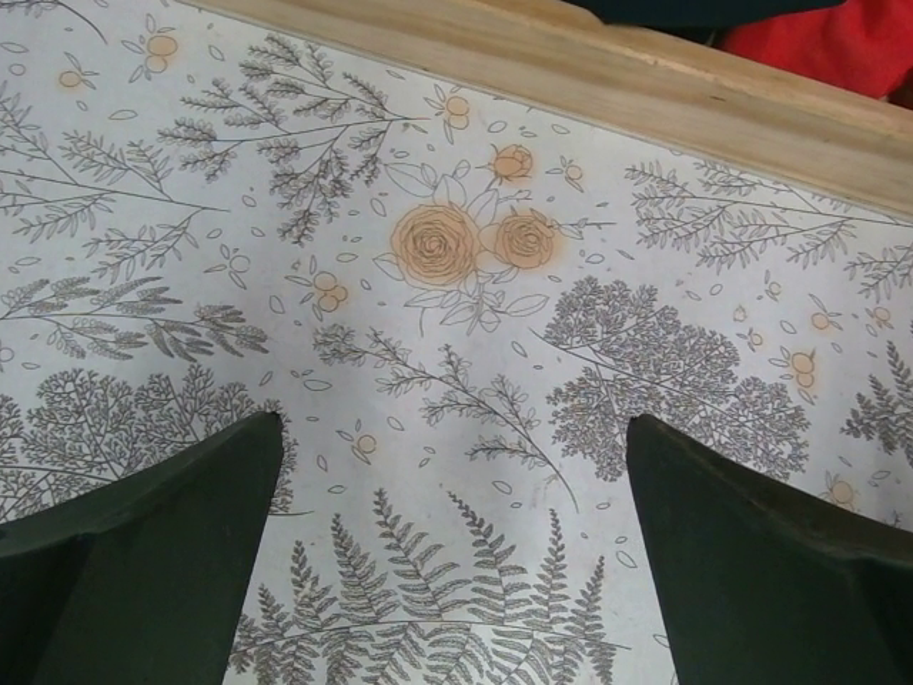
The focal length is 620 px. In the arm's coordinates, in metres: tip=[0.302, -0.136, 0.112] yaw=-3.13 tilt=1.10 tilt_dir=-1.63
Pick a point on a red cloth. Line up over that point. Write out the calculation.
Red cloth: at (868, 46)
Where the gripper would land: (422, 453)
Error right in the picture ≈ 0.204 m
Error up in the picture ≈ 0.189 m
Picture right, in the arm's axes = (cos(yaw), sin(yaw)) = (cos(-3.13), sin(-3.13)) = (-1.000, -0.012)
Picture up, in the arm's axes = (-sin(yaw), cos(yaw)) = (0.012, -1.000)
Move = error right · picture right + error up · picture up = 0.204 · (-1.000, -0.012) + 0.189 · (0.012, -1.000) = (-0.202, -0.191) m
New position = tip + move = (0.302, -0.136) + (-0.202, -0.191) = (0.100, -0.327) m
Length of the move = √((-0.202)² + (-0.191)²) = 0.278 m
Lined up already (within 0.02 m)? 0.278 ≥ 0.02, so no
